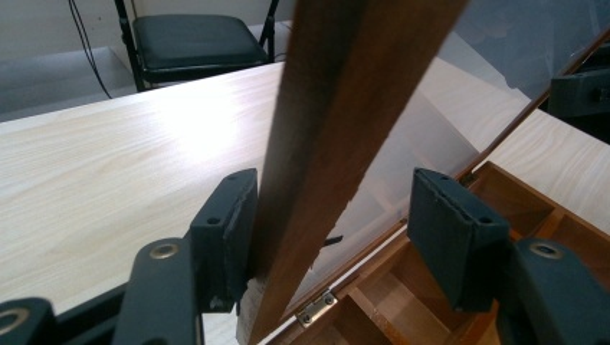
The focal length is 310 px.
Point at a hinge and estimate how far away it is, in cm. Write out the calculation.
Pixel: (321, 305)
Endpoints: (299, 322), (333, 295)
Span in the image = √((333 − 299)² + (322 − 295)²) = 43 px
Physical span ≈ 2.3 cm
Depth = focal length × physical span ÷ span in the image = 310 × 2.3 ÷ 43 = 16.6 cm
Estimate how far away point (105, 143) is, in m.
0.31
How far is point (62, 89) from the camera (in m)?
1.35
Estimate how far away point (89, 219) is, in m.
0.25
